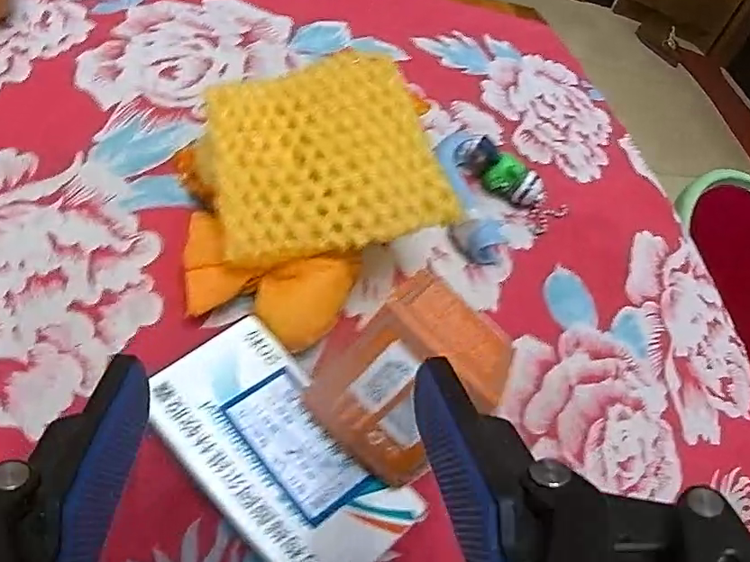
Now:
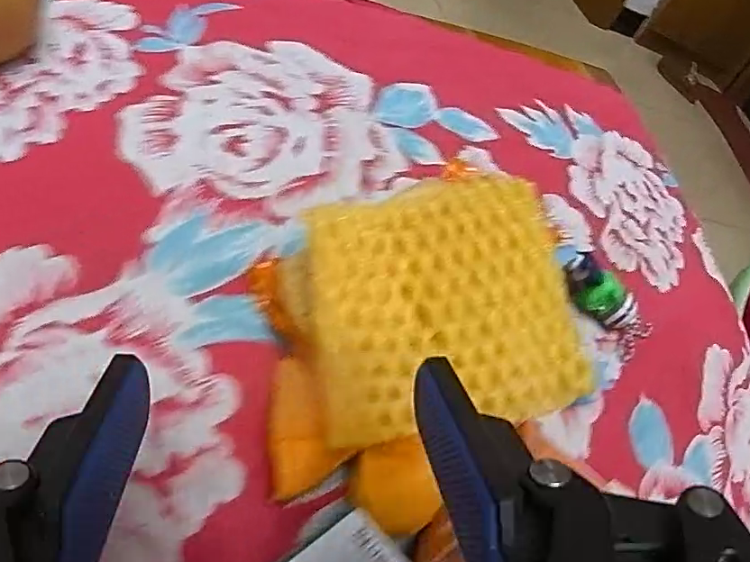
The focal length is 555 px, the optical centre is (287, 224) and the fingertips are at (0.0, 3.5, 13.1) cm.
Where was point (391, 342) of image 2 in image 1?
[273, 179]
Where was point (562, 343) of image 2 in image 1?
[425, 174]
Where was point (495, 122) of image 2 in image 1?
[408, 47]
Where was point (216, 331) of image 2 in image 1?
[146, 201]
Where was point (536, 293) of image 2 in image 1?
[397, 136]
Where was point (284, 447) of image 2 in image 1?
[194, 274]
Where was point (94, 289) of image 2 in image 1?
[50, 176]
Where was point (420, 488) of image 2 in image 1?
[308, 301]
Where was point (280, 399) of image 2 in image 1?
[192, 239]
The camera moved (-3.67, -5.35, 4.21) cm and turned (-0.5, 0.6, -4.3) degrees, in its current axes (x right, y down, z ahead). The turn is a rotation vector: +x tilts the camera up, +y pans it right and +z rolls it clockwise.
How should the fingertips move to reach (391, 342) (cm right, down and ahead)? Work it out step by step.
In image 1: (273, 179)
Lens distortion: small
With the camera's turn undone = (273, 179) rotated by (0.5, -0.6, 4.3) degrees = (271, 173)
Disparity in y = 173 - 342 = -169 px
Pixels from centre = 173 - 224 = -51 px
Depth = (focal length * move down - pixels from centre * move ahead) / disparity = (555 * (-5.35) - (-51) * 4.21) / (-169) = (-2969.25 - (-214.71)) / (-169) = -2754.54 / (-169) = 16.3 cm
Right of the camera = (x - centre x) * depth / focal length = (391 - 287) * 16.3 / 555 = 3.1 cm
Down from the camera = (y - centre y) * depth / focal length = (342 - 224) * 16.3 / 555 = 3.5 cm
Offset = (right, down, depth) - fingertips = (3.1, 3.5, 16.3) - (0.0, 3.5, 13.1) = (3.1, 0.0, 3.2) cm
Would closing now pinch that exact spot? no
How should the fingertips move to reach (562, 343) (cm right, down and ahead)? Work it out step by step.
In image 1: (425, 174)
Lens distortion: too large to triangulate
Depth ~ 15.5 cm
Right of the camera ~ 8.6 cm
Down from the camera ~ 3.7 cm
Offset = (right, down, depth) - fingertips = (8.6, 3.7, 15.5) - (0.0, 3.5, 13.1) = (8.6, 0.2, 2.4) cm
Would closing now pinch that exact spot? no
